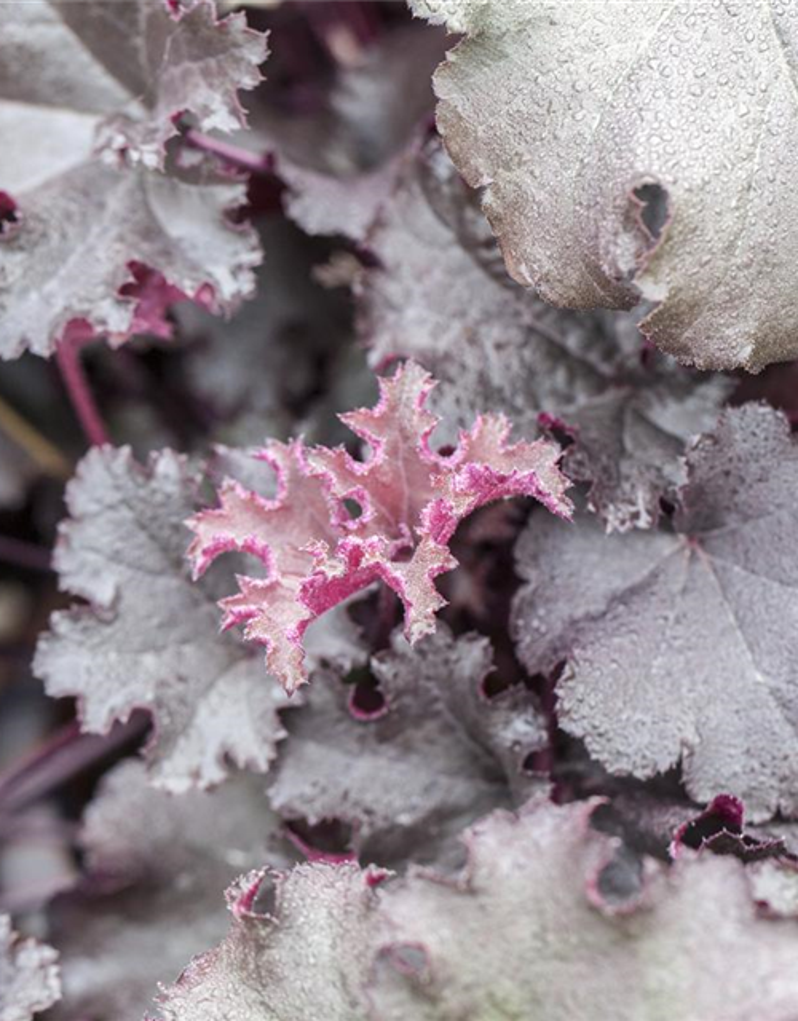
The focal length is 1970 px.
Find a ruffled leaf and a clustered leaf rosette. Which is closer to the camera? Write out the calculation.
Ruffled leaf: at (525, 348), depth ≈ 25.7 cm
Clustered leaf rosette: at (375, 525), depth ≈ 23.2 cm
Compare the depths: 23.2 < 25.7
Answer: clustered leaf rosette
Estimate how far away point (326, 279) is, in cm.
29.6
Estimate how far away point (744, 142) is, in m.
0.220
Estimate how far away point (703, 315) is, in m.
0.222
